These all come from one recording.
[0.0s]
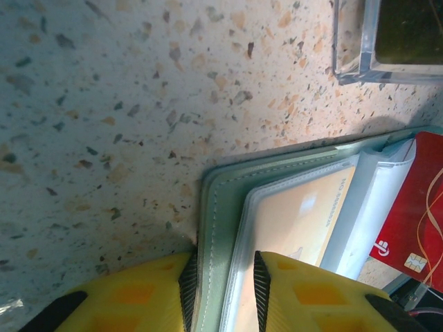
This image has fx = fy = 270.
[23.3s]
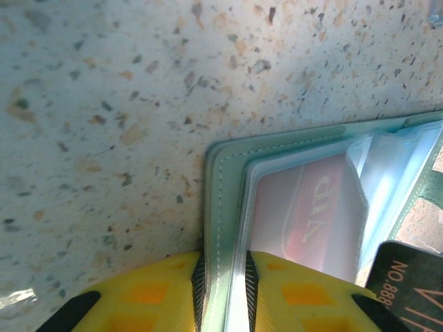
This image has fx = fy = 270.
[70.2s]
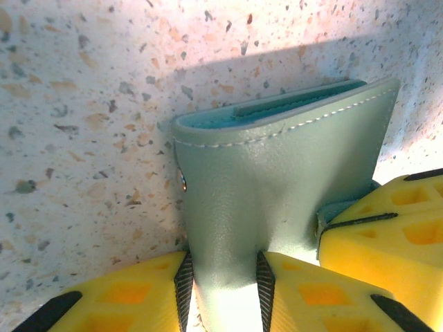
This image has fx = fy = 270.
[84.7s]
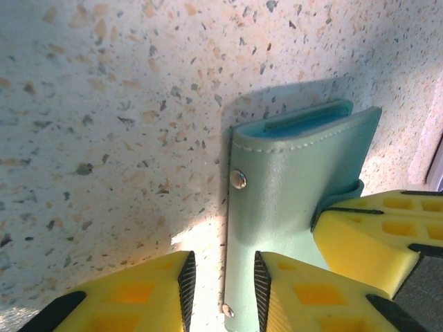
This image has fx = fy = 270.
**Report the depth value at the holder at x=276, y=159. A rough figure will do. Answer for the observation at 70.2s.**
7 cm

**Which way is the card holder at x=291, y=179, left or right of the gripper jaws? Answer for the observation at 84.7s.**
right

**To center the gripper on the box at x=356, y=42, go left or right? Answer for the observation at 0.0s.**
right

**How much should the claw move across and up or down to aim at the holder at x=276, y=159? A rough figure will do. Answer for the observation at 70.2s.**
1 cm right / 4 cm up

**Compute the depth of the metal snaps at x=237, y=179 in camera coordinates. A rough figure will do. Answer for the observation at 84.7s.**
9 cm

